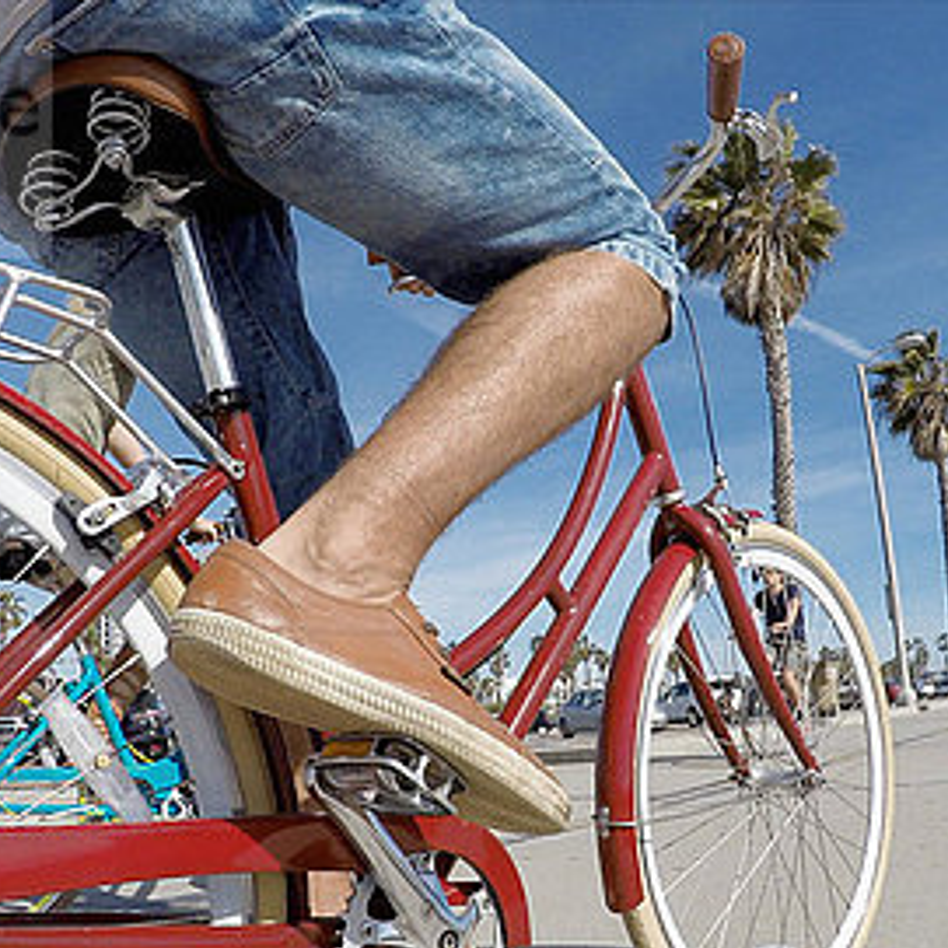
> Quick one: is the tan leather shoe @ (355,680) under 0.23 metres wide? True or false?
True.
> how far between the bicycle tire @ (760,813) and the tan leather shoe @ (355,680)
Report lengths in metres.
1.02 metres.
> Tell me the distance from the viewpoint to the tan leather shoe @ (355,680). Report lengths in metres.
0.88 metres.
> Measure longest side of the tan leather shoe @ (355,680). Report lengths in metres.
0.28 metres.
